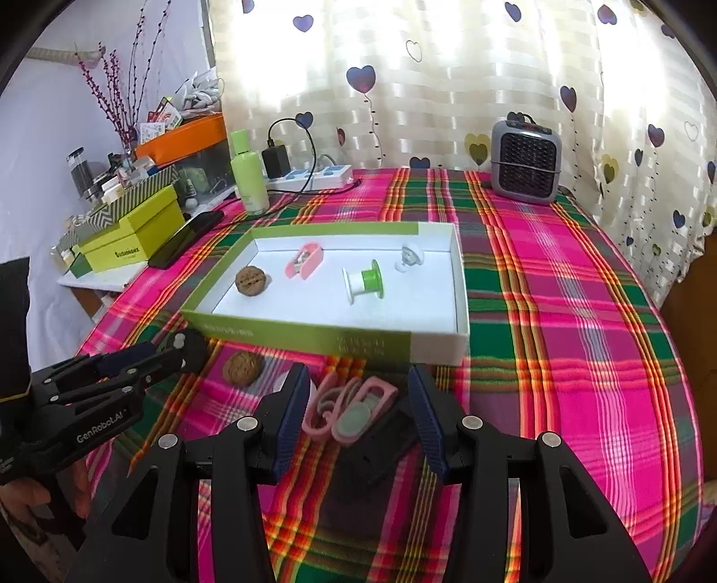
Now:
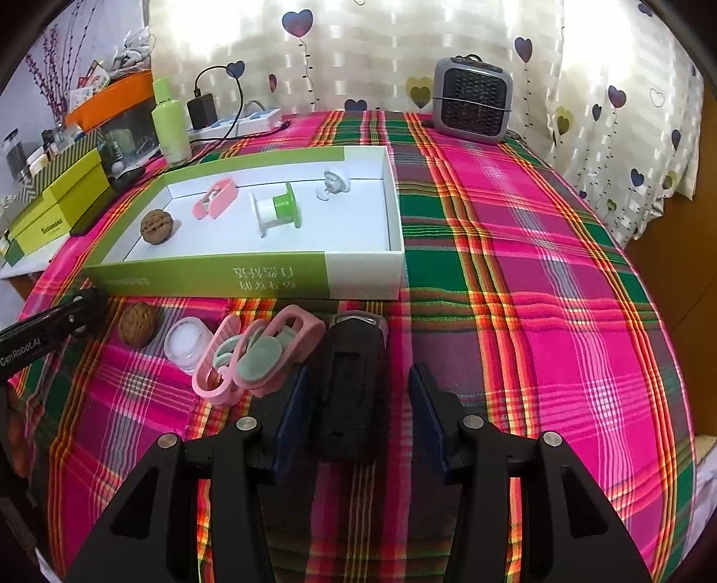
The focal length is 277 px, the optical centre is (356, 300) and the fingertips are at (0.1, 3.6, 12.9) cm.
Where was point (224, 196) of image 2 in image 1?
[313, 259]
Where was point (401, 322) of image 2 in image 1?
[463, 384]
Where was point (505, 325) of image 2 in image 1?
[541, 387]
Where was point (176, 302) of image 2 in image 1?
[275, 353]
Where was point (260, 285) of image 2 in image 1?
[356, 350]
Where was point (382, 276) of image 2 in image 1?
[453, 351]
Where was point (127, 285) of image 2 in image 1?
[228, 333]
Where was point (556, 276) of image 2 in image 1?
[590, 343]
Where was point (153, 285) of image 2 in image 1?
[255, 337]
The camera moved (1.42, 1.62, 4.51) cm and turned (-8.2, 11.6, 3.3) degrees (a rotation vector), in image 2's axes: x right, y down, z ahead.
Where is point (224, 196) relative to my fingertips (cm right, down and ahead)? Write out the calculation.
Same point in image 1: (313, 259)
Lens distortion: too large to triangulate
Estimated depth ~ 21.5 cm
Right of the camera ~ -11.8 cm
Down from the camera ~ -9.4 cm
Offset = (right, down, depth) - fingertips = (-11.8, -9.4, 21.5) - (0.1, 3.6, 12.9) = (-11.9, -13.0, 8.6) cm
Between the fingers? no
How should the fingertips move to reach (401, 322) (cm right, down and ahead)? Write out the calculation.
Same point in image 1: (463, 384)
Lens distortion: too large to triangulate
Estimated depth ~ 14.4 cm
Right of the camera = (x - centre x) * depth / focal length = (401 - 356) * 14.4 / 277 = 2.3 cm
Down from the camera = (y - centre y) * depth / focal length = (322 - 300) * 14.4 / 277 = 1.1 cm
Offset = (right, down, depth) - fingertips = (2.3, 1.1, 14.4) - (0.1, 3.6, 12.9) = (2.2, -2.5, 1.5) cm
Between the fingers? no
